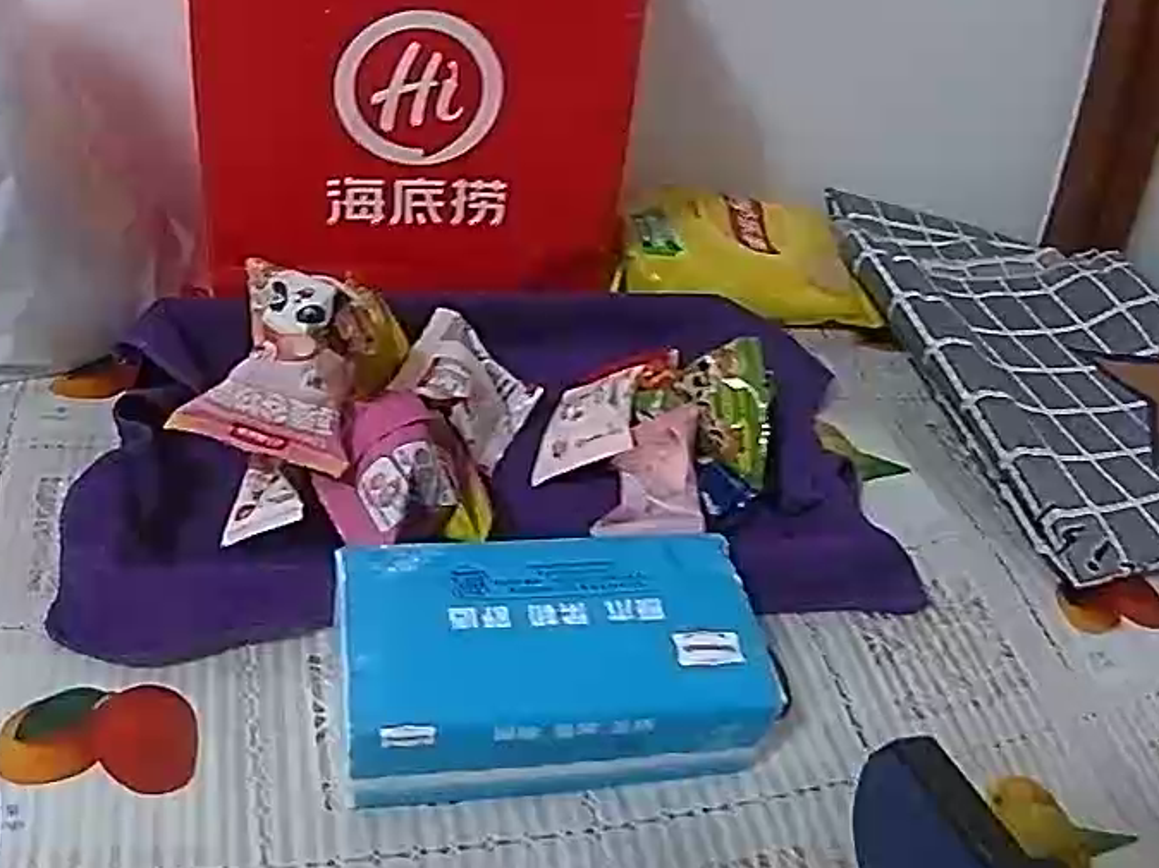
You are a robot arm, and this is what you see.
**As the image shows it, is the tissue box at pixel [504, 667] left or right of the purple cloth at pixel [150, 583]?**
Right

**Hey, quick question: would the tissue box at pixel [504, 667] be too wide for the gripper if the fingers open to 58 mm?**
Yep

